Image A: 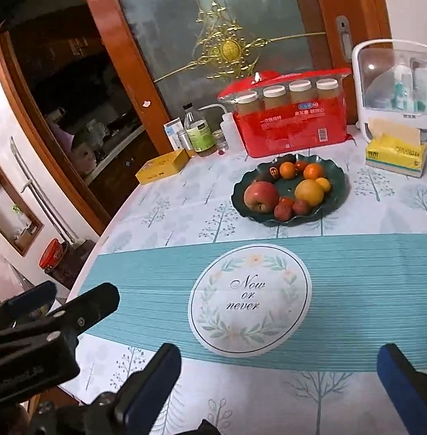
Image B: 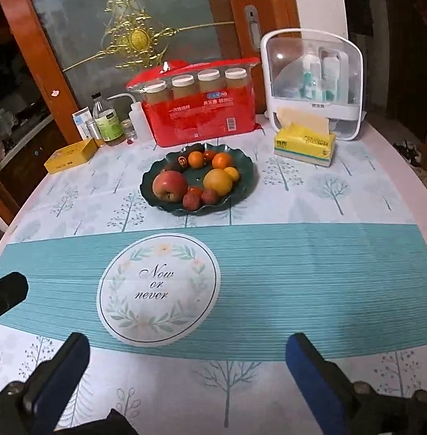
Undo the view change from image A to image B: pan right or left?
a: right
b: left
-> b
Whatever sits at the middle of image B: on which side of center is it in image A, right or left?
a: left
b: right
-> b
